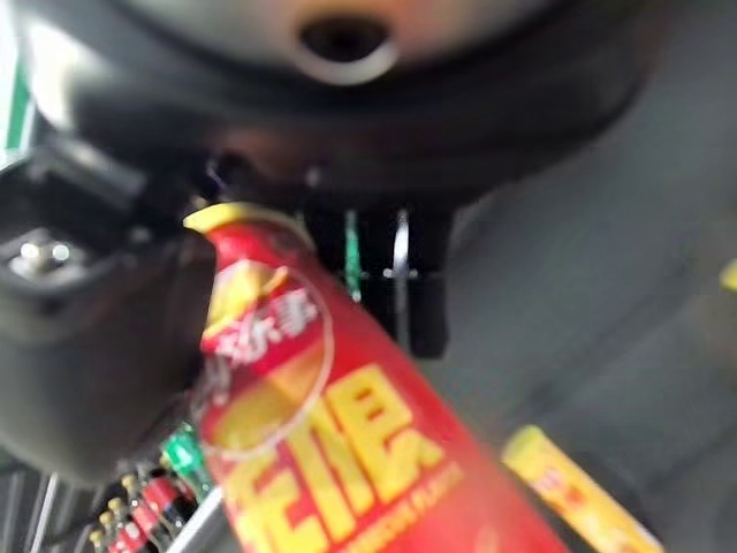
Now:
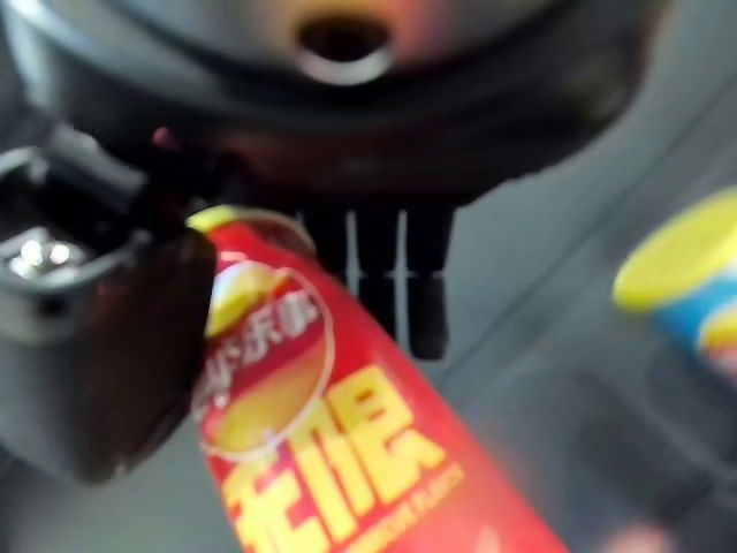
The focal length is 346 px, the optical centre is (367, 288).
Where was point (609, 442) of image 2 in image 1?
out of view
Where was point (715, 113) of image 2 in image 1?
out of view
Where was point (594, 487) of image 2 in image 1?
out of view
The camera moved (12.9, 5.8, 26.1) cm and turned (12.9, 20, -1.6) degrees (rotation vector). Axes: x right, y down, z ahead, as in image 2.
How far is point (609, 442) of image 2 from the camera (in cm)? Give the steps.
Same point in image 1: out of view, so can't triangulate
Estimated depth ≈ 28.6 cm
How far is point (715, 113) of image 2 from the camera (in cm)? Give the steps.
Same point in image 1: out of view, so can't triangulate
Estimated depth ≈ 29.3 cm
